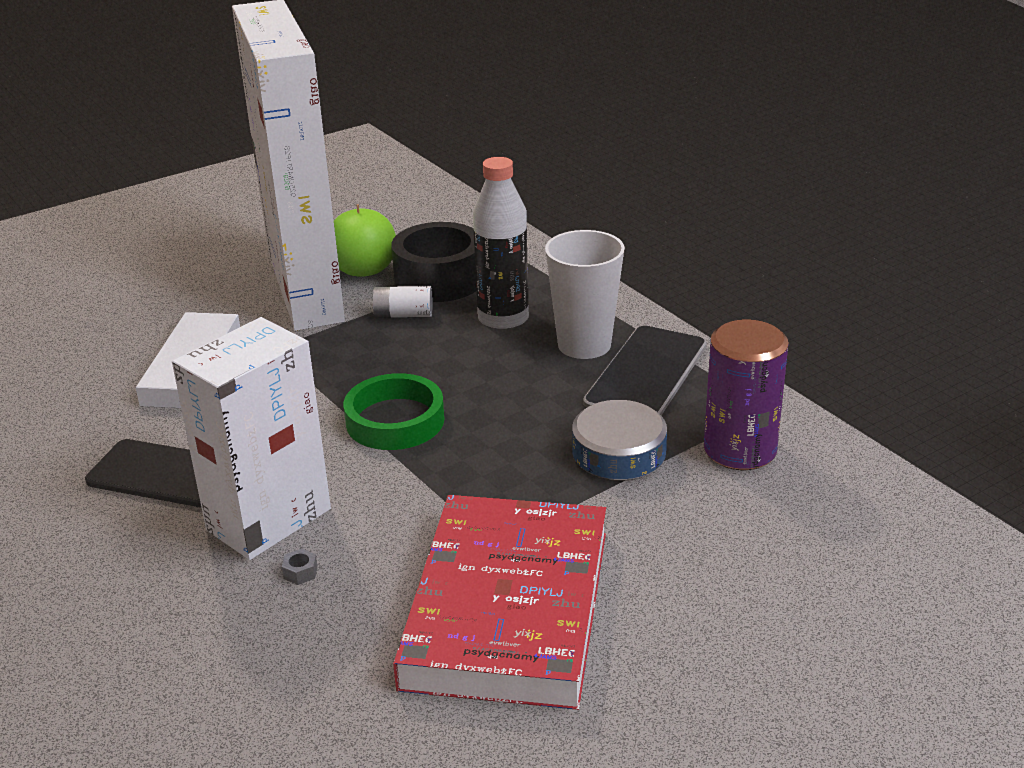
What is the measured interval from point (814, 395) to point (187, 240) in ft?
4.30

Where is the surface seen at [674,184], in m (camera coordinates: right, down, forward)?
(0.409, -0.502, 3.238)

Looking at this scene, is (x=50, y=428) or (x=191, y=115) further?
(x=191, y=115)

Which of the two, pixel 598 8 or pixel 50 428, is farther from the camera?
pixel 598 8

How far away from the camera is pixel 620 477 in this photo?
113.5 cm

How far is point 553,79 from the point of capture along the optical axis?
3.89 metres

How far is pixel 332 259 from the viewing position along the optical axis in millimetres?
1345

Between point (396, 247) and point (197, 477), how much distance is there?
448 mm

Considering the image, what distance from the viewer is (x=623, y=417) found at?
1163 millimetres

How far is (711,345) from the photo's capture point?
110.9 cm

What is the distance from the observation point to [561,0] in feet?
14.94

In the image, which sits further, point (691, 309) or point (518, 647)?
point (691, 309)

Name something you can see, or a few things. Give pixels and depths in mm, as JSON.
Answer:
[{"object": "can", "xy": [745, 394], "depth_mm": 1101}, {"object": "box", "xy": [290, 161], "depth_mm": 1275}]

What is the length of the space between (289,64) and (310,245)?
0.19 metres

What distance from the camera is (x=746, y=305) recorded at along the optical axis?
2.72 metres

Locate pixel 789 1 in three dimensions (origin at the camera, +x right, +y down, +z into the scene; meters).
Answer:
(0.963, -1.327, 4.468)

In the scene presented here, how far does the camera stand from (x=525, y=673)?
0.91 metres

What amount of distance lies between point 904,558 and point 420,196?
2.751 feet
